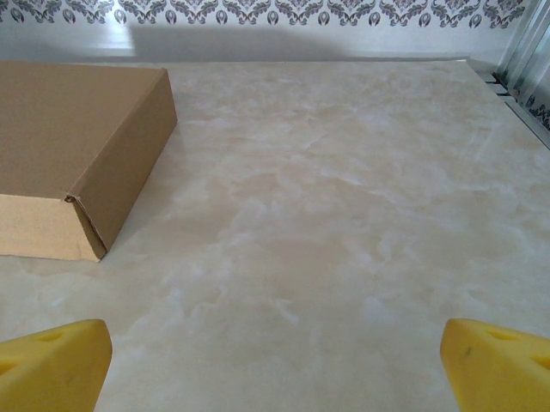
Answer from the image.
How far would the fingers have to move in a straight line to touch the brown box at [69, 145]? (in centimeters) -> 18.7 centimetres
